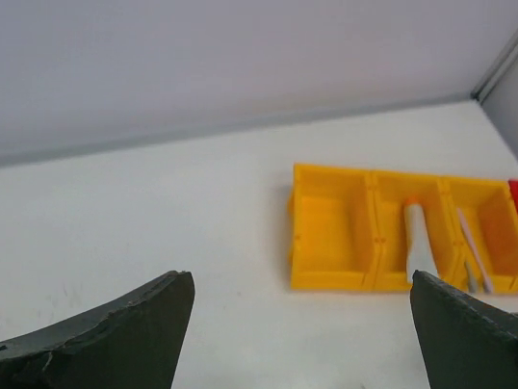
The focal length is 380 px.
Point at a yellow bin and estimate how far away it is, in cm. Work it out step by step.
Location: (485, 201)
Edges: (484, 180), (495, 291)
Apparent size = √((495 - 484)² + (291 - 180)²) = 112 px
Real size ≈ 18.1 cm
Depth = focal length × real size / apparent size = 380 × 18.1 / 112 = 61.4 cm
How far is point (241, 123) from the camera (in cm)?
68.9
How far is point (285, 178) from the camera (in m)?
0.646
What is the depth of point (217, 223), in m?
0.585
